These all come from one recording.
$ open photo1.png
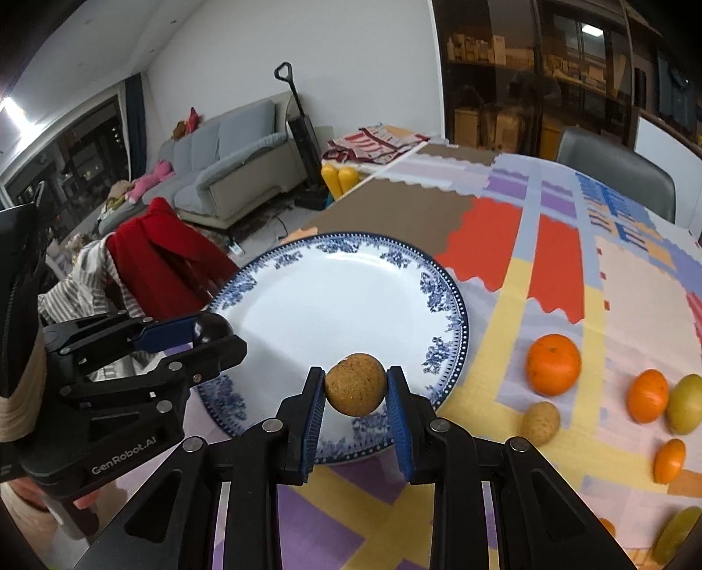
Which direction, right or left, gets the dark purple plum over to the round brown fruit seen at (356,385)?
right
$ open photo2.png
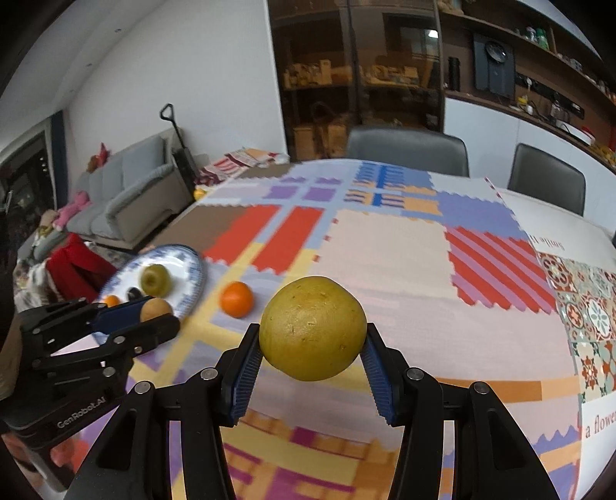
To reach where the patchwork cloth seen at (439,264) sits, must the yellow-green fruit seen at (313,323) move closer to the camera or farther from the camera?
farther
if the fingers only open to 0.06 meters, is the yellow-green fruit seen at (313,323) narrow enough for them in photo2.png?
yep
